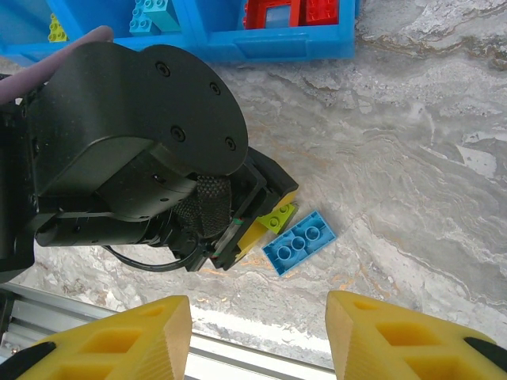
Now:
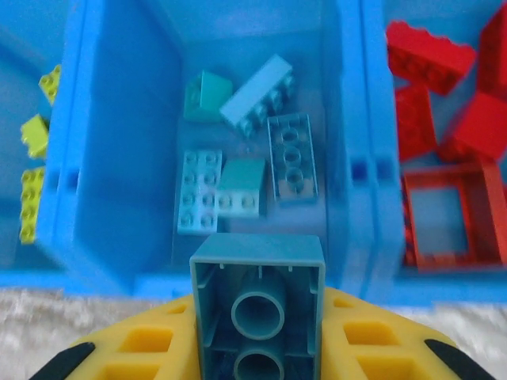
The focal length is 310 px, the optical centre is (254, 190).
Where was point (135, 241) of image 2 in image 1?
[97, 20]
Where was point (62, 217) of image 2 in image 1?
out of view
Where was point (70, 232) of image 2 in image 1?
out of view
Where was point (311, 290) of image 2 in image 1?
on the gripper
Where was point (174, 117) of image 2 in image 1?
out of view
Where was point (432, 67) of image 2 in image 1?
out of view
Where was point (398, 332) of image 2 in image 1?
on the gripper
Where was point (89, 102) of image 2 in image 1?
out of view
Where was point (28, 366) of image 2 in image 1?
hidden
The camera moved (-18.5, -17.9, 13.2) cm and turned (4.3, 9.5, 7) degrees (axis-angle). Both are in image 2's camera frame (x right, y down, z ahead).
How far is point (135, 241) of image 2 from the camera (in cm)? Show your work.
Match in image 1: (97, 20)
Lens distortion: small
Without the rotation = (97, 20) rotated by (-4.3, -9.5, -7) degrees = (13, 57)
Disparity in y = 57 - 241 = -184 px
Pixels from centre = 57 - 190 = -133 px
Depth = (focal length × move down - pixels from centre × move ahead) / disparity = (310 × (-17.9) - (-133) × 13.2) / (-184) = (-5549 - (-1755.6)) / (-184) = -3793.4 / (-184) = 20.6 cm
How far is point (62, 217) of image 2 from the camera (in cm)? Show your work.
Match in image 1: out of view, so can't triangulate
Depth by eye ≈ 15.4 cm
